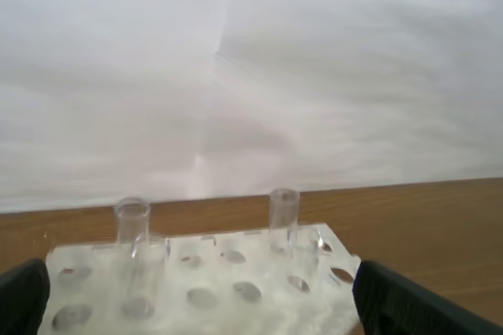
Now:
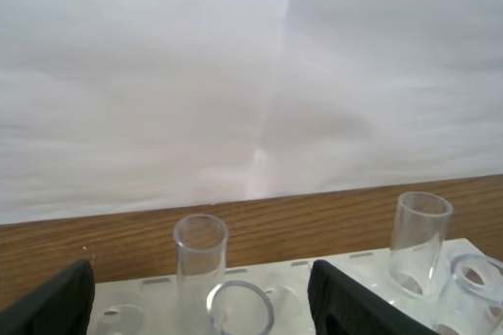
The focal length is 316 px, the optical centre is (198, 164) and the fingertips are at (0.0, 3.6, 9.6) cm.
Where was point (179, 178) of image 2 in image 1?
[129, 178]
